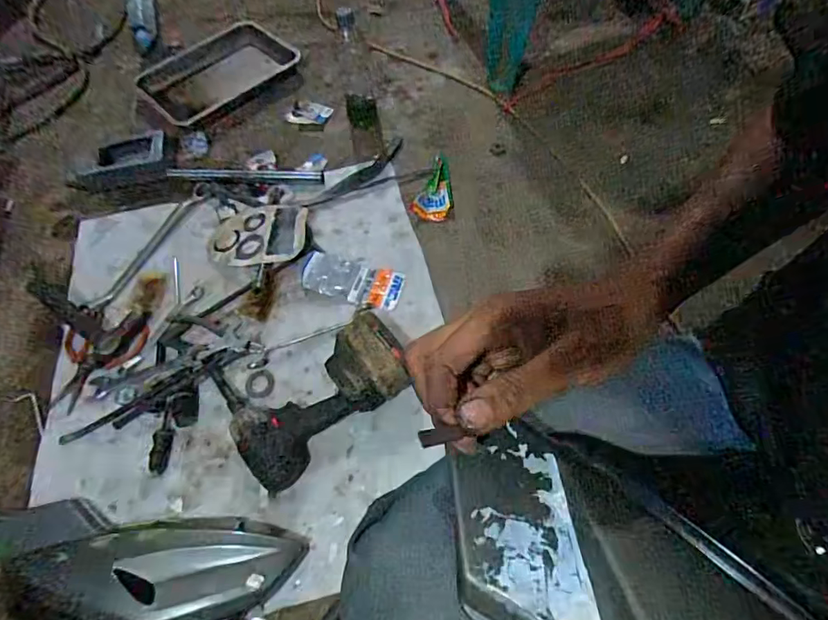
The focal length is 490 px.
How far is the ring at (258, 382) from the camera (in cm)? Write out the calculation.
Opposite edges: (244, 383), (275, 383)
Real span ≈ 4.7 cm
Apparent span = 275 − 244 = 31 px
Distance = focal length × real span ÷ apparent span = 490 × 4.7 ÷ 31 = 74.3 cm
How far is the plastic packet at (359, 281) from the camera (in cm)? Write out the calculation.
Opposite edges: (303, 269), (401, 294)
Real span ≈ 17.6 cm
Apparent span = √((401 − 303)² + (294 − 269)²) = 101 px
Distance = focal length × real span ÷ apparent span = 490 × 17.6 ÷ 101 = 85.4 cm
